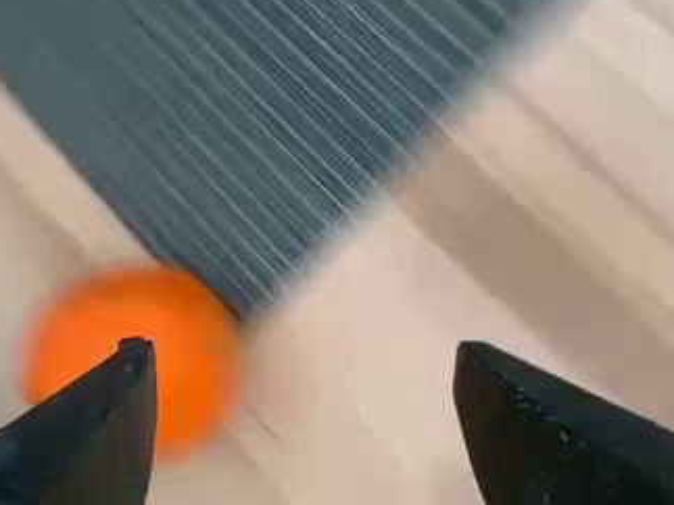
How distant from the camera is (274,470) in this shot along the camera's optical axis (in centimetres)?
26.1

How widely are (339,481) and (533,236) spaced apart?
11.3 centimetres

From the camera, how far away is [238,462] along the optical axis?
0.266 meters

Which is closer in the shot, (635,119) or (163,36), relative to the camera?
(635,119)

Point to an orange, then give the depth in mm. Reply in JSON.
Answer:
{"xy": [195, 355], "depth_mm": 209}

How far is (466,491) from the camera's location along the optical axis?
0.239 meters

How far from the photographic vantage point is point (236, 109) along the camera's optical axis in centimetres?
24.7

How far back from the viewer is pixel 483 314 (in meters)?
0.229

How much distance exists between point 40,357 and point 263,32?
0.137 meters

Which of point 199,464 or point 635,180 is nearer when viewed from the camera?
point 635,180

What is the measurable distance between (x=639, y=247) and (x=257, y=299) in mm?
128

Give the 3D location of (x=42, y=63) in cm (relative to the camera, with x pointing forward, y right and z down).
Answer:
(27.2, -12.4, -8.0)

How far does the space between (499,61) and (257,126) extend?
8.5cm

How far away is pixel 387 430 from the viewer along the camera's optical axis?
0.803ft

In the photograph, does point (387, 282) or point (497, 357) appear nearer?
point (497, 357)

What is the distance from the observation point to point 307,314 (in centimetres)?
24.9

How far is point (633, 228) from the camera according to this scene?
21.2cm

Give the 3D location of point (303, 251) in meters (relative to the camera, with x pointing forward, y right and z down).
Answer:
(0.246, -0.013, 0.000)
